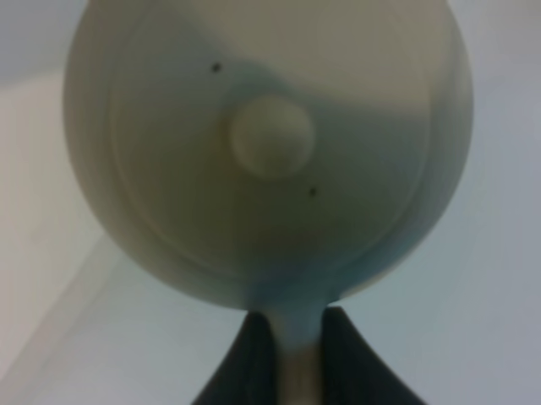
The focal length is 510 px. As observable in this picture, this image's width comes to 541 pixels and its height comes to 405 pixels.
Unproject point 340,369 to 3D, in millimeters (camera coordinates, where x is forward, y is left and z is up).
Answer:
(90, -12, -29)

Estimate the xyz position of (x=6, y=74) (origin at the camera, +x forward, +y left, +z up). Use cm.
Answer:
(17.6, 9.0, 4.4)

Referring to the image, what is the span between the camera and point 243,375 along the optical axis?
0.289 feet

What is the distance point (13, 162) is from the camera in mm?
187

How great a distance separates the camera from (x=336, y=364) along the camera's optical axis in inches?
3.61

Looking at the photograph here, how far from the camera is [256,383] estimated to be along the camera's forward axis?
86mm

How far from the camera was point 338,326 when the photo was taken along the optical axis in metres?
0.104

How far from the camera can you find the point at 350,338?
10.0 centimetres

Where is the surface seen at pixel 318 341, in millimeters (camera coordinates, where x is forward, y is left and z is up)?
(109, -10, -29)

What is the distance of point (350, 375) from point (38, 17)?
0.149 m

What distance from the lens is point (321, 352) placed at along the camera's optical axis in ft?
0.346

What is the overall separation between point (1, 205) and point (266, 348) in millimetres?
138

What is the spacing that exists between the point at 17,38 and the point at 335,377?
0.147 m

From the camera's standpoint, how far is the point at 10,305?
20.4 centimetres

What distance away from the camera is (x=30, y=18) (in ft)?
0.544
